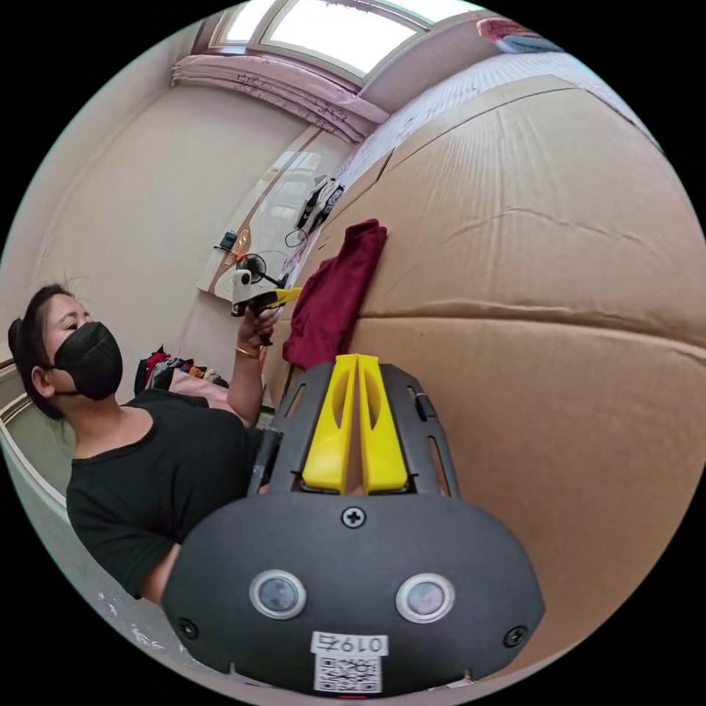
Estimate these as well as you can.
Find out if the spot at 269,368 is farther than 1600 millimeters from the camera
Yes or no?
No.
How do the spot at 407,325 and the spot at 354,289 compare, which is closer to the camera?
spot at 407,325
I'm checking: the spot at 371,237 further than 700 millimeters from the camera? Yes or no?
No.
